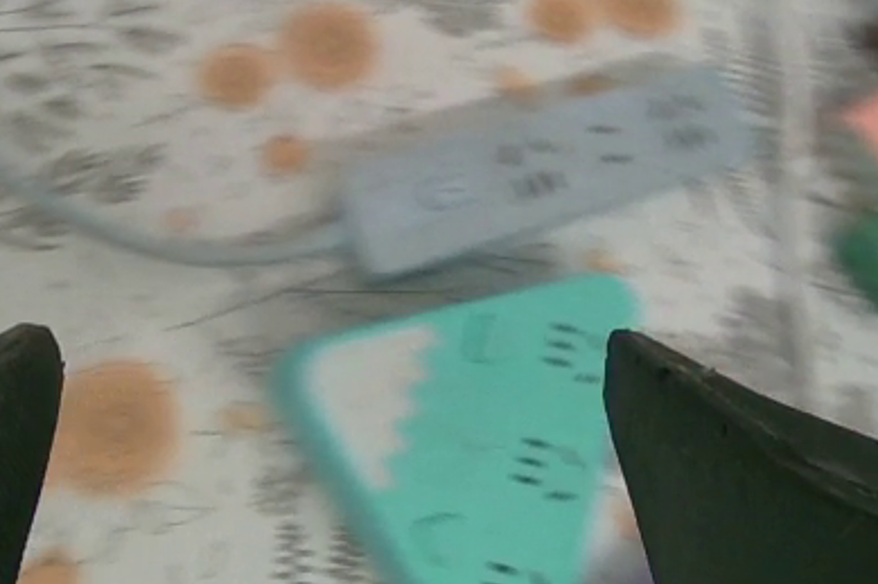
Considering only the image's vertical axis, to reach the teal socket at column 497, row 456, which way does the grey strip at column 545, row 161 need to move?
down
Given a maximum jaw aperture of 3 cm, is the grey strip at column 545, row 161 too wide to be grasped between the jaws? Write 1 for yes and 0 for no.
1
